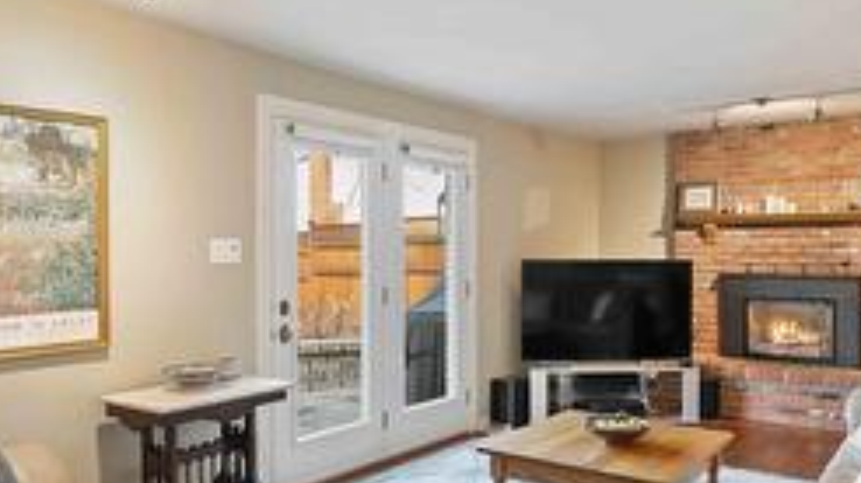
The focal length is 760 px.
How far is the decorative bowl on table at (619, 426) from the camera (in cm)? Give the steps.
Opposite edges: (587, 428), (650, 428)
True size ≈ 27.3 cm
Size in the image = 650 - 587 = 63 px
Distance from the camera = focal length · true size / size in the image = 760 · 27.3 / 63 = 329.3 cm
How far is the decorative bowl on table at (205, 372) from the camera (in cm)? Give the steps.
Opposite edges: (163, 377), (239, 368)
True size ≈ 33.5 cm
Size in the image = √((239 - 163)² + (377 - 368)²) = 77 px
Distance from the camera = focal length · true size / size in the image = 760 · 33.5 / 77 = 330.6 cm
